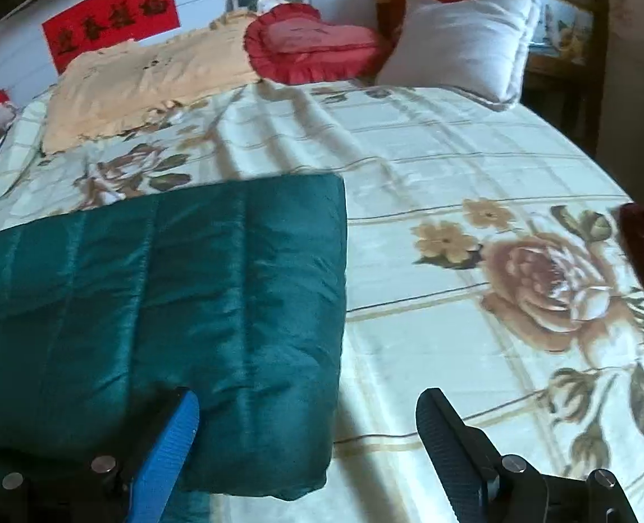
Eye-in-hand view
Roughly how far is pixel 454,157 from pixel 80,390 in the actual scene, in inches? Roughly is fine.
Roughly 17 inches in a straight line.

Please compute the straight-line distance between pixel 229,42 and pixel 364,449. (Unit: inches) Roughly is fine.
Looks like 39 inches.

Quick one: depth of pixel 80,390, in inches? Roughly is fine.
It's roughly 4 inches from the lens.

Say whether pixel 98,181 is located less than 8 inches from the camera that shot this. Return a boolean.
false

What's the distance from my viewpoint to pixel 454,157, in inches? Roughly is fine.
The depth is 15 inches.

Along the viewing direction, how far away is pixel 55,79, in inches? Roughly is fine.
Looks like 33 inches.

Between pixel 364,449 and pixel 229,42, which is further from where the shot was taken?
It would be pixel 229,42.

